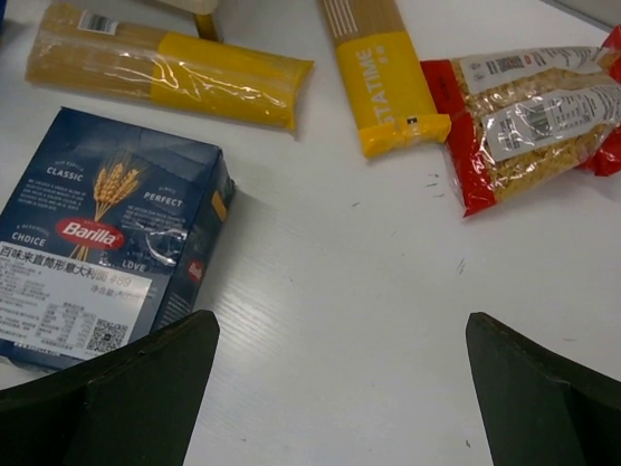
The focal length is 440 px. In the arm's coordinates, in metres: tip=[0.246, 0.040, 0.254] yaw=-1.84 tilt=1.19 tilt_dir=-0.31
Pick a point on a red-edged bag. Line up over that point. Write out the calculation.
Red-edged bag: at (537, 114)
Going straight down, the gripper lands at: (326, 374)
Offset right in the picture ~ 0.187 m
Offset up in the picture ~ 0.228 m
Picture right, in the arm's axes = (cos(yaw), sin(yaw)) = (cos(-1.84), sin(-1.84)) = (-0.266, -0.964)
Picture up, in the arm's axes = (-sin(yaw), cos(yaw)) = (0.964, -0.266)
Move = offset right * picture right + offset up * picture up = 0.187 * (-0.266, -0.964) + 0.228 * (0.964, -0.266) = (0.170, -0.241) m
Target = tip + move = (0.246, 0.040) + (0.170, -0.241) = (0.416, -0.201) m
Distance to move = sqrt(0.170**2 + (-0.241)**2) = 0.295 m
Lined up before the move (within 0.02 m)? 0.295 >= 0.02, so no
